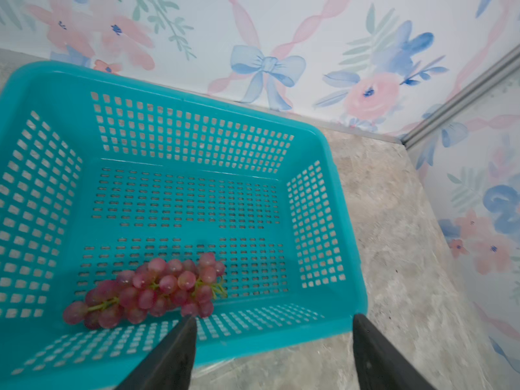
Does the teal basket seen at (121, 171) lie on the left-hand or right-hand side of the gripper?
left
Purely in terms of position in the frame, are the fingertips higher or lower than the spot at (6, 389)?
higher
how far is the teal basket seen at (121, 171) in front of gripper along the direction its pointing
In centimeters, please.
approx. 21.6 cm
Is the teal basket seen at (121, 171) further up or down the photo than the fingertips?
up
